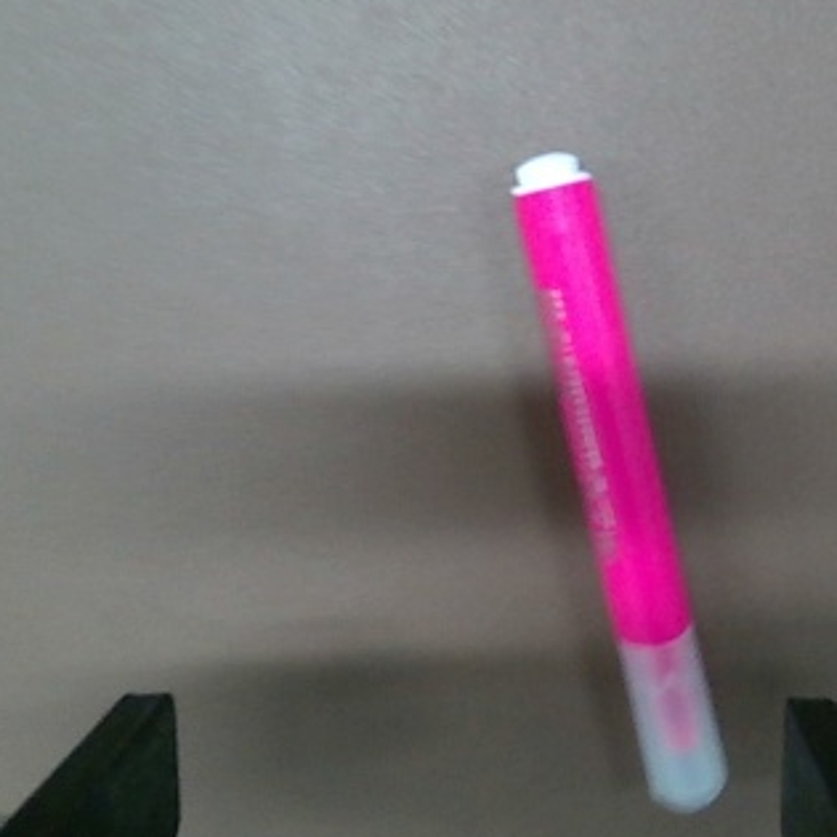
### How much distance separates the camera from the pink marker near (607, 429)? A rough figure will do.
about 20 cm

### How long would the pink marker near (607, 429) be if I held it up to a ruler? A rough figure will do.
about 13 cm

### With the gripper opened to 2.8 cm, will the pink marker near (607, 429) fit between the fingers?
yes

